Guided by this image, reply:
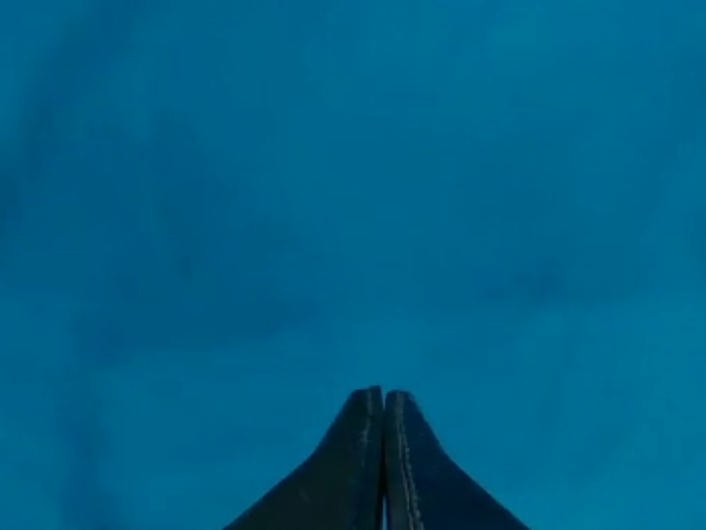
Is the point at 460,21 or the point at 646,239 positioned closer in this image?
the point at 460,21

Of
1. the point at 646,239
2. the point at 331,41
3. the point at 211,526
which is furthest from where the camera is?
the point at 211,526

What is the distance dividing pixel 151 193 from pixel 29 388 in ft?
0.180

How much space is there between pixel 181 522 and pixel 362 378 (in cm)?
6.0

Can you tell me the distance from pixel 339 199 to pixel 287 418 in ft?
0.182

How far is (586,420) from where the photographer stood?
0.195 m

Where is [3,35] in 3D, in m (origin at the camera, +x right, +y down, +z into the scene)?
(-0.064, -0.042, 0.149)

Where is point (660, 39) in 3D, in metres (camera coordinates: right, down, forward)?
(0.062, -0.046, 0.159)

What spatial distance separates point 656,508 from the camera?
20.9cm

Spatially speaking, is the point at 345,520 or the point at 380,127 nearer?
the point at 345,520

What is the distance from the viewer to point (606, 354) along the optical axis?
0.618ft

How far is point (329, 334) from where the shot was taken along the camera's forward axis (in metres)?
0.180

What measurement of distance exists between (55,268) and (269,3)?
7.0 cm

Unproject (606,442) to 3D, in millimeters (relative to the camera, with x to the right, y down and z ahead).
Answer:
(66, 46, 199)

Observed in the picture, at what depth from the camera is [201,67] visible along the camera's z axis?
0.507 feet

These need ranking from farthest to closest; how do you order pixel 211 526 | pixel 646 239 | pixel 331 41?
pixel 211 526 > pixel 646 239 > pixel 331 41

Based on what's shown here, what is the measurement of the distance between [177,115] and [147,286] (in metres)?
0.038

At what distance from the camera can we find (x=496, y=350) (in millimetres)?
185

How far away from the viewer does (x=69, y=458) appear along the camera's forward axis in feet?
0.611

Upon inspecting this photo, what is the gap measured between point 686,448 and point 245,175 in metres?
0.134

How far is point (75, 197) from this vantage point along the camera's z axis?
16.2 centimetres

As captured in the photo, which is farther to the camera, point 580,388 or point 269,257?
point 580,388

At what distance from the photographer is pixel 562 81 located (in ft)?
0.530
